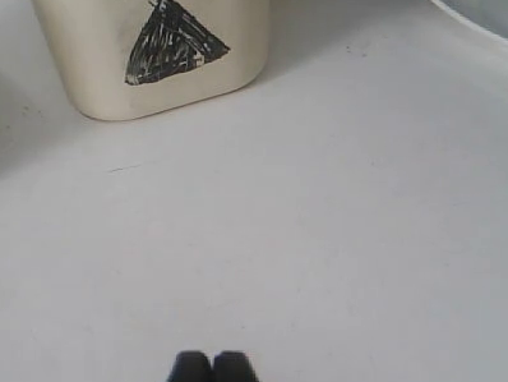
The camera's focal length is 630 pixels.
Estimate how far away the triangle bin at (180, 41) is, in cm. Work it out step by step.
True size ≈ 15.7 cm
Opposite edges: (46, 35), (268, 35)
Size in the image = 268 - 46 = 222 px
Depth = focal length * true size / size in the image = 630 * 15.7 / 222 = 44.6 cm
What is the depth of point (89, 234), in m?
0.367
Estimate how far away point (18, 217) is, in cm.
38.8
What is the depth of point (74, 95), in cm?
45.8
